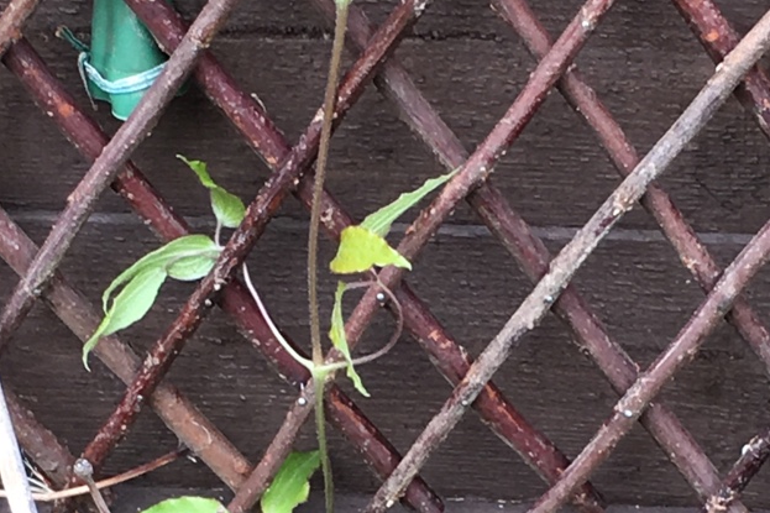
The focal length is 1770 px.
| measured depth of the green leaf @ (168,261) | 783mm |
